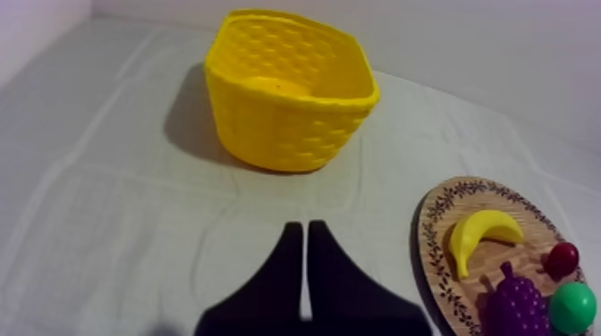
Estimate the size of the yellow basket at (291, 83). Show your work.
Real size ~ 17.6 cm
Opposite edges: (205, 66), (361, 120)
Apparent size = sqrt((361 - 205)**2 + (120 - 66)**2) = 165 px
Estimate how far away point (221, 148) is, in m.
0.423
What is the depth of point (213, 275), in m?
0.292
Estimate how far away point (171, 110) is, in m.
0.453
